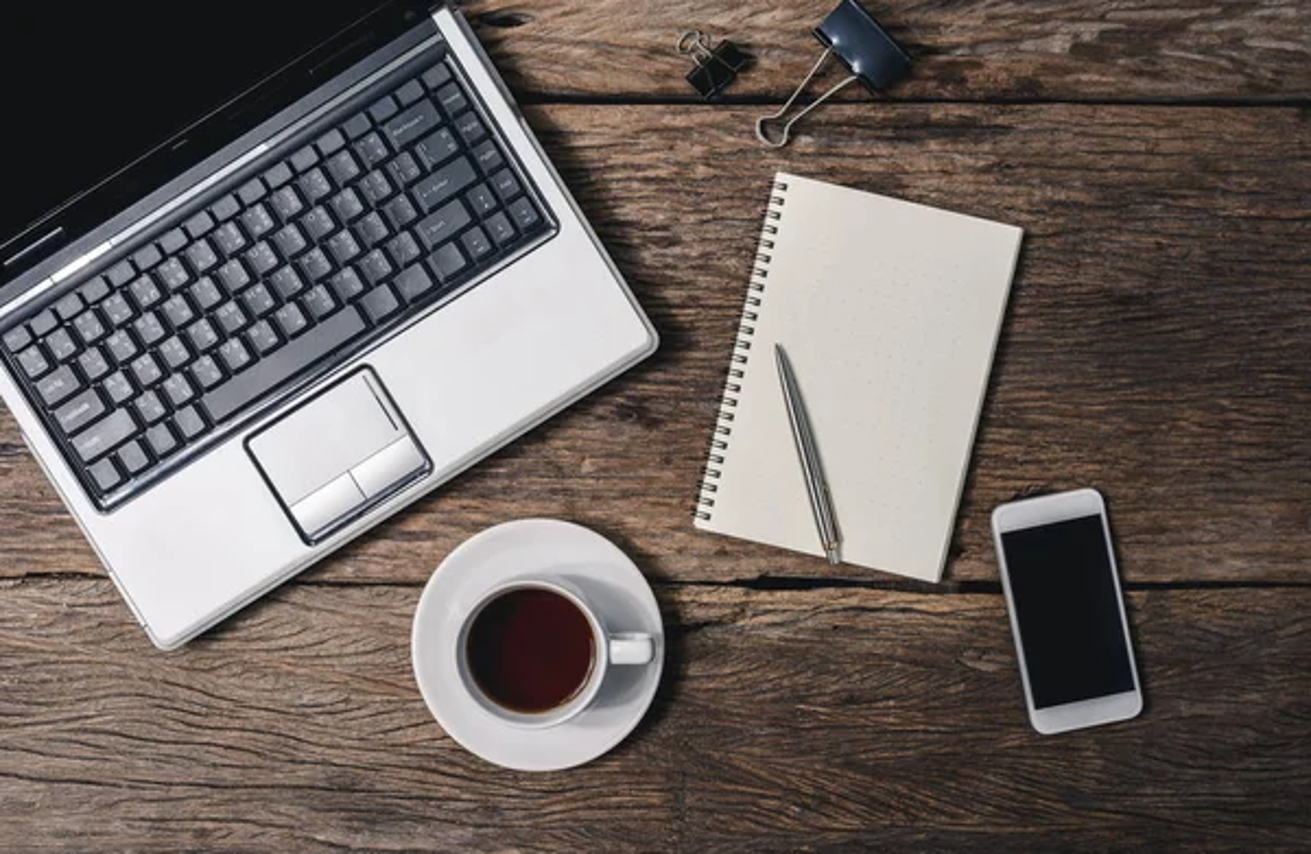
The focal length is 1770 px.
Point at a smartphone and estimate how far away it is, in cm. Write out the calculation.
Pixel: (1067, 610)
Opposite edges: (1043, 496), (1091, 726)
Span in the image = √((1091 - 1043)² + (726 - 496)²) = 235 px
Actual span ≈ 13.7 cm
Depth = focal length × actual span / span in the image = 1770 × 13.7 / 235 = 103.2 cm
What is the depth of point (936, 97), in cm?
104.4
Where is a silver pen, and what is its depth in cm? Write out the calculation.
Pixel: (809, 459)
Opposite edges: (778, 346), (837, 562)
Span in the image = √((837 - 778)² + (562 - 346)²) = 224 px
Actual span ≈ 13.0 cm
Depth = focal length × actual span / span in the image = 1770 × 13.0 / 224 = 102.7 cm
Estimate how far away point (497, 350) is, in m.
0.997
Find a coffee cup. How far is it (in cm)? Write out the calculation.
Pixel: (540, 651)
Opposite edges: (457, 656), (654, 647)
Span in the image = √((654 - 457)² + (656 - 647)²) = 197 px
Actual span ≈ 11.2 cm
Depth = focal length × actual span / span in the image = 1770 × 11.2 / 197 = 100.6 cm
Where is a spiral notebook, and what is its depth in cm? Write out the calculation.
Pixel: (859, 374)
Opposite edges: (816, 553), (903, 204)
Span in the image = √((903 - 816)² + (553 - 204)²) = 360 px
Actual span ≈ 21.1 cm
Depth = focal length × actual span / span in the image = 1770 × 21.1 / 360 = 103.7 cm
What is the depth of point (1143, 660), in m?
1.041
